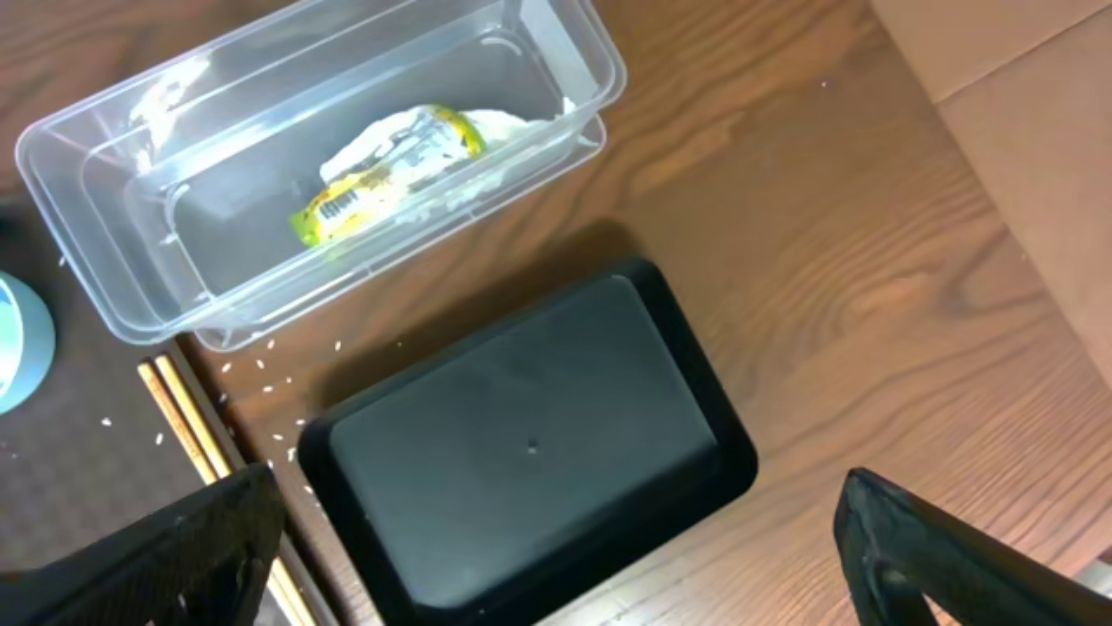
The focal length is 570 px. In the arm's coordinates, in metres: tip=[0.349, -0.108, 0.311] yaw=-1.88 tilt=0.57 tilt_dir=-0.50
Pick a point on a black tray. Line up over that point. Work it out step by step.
Black tray: at (527, 459)
Spot straight below the gripper: (500, 416)
Gap right in the image ≈ 0.020 m
Gap up in the image ≈ -0.031 m
Image right, in the arm's axes = (cos(yaw), sin(yaw)) = (cos(-1.88), sin(-1.88)) = (-0.304, -0.953)
Image up, in the arm's axes = (-sin(yaw), cos(yaw)) = (0.953, -0.304)
Move = gap right × image right + gap up × image up = 0.020 × (-0.304, -0.953) + (-0.031) × (0.953, -0.304) = (-0.036, -0.010) m
Target = tip + move = (0.349, -0.108) + (-0.036, -0.010) = (0.313, -0.118) m
Distance to move = √((-0.036)² + (-0.010)²) = 0.037 m
Lined up to begin with (within 0.02 m)? 0.037 ≥ 0.02, so no
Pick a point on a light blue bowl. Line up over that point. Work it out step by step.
Light blue bowl: at (32, 339)
Spot straight below the gripper: (500, 416)
Gap right in the image ≈ -0.286 m
Gap up in the image ≈ 0.047 m
Image right, in the arm's axes = (cos(yaw), sin(yaw)) = (cos(-1.88), sin(-1.88)) = (-0.304, -0.953)
Image up, in the arm's axes = (-sin(yaw), cos(yaw)) = (0.953, -0.304)
Move = gap right × image right + gap up × image up = -0.286 × (-0.304, -0.953) + 0.047 × (0.953, -0.304) = (0.132, 0.258) m
Target = tip + move = (0.349, -0.108) + (0.132, 0.258) = (0.481, 0.150) m
Distance to move = √(0.132² + 0.258²) = 0.290 m
Lined up to begin with (within 0.02 m)? 0.290 ≥ 0.02, so no
